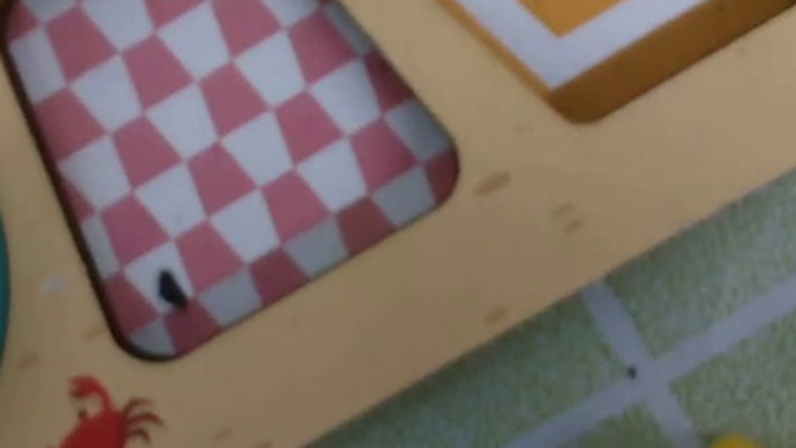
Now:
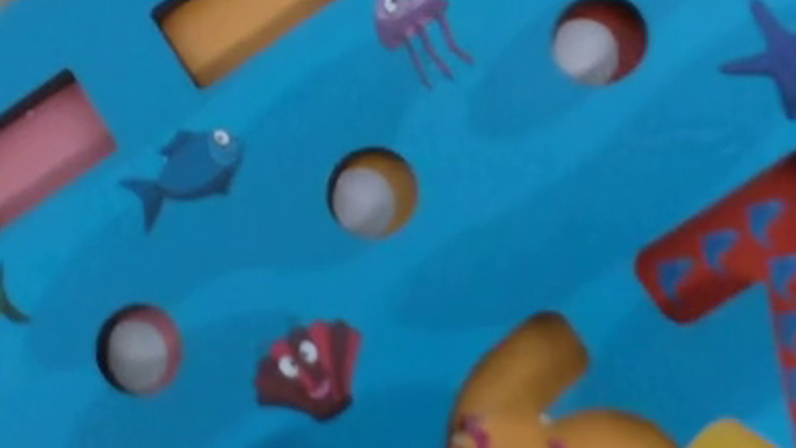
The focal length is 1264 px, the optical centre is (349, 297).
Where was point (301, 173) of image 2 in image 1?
out of view
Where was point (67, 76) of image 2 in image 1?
out of view
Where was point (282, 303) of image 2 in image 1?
out of view
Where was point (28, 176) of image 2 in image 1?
out of view
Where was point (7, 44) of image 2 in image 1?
out of view
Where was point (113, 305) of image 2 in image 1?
out of view
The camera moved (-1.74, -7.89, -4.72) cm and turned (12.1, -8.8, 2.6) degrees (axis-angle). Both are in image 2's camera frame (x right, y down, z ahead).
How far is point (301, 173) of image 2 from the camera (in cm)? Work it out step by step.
In image 1: out of view, so can't triangulate
Estimated depth ~ 18.5 cm
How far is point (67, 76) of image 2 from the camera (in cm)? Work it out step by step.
In image 1: out of view, so can't triangulate
Estimated depth ~ 19.4 cm
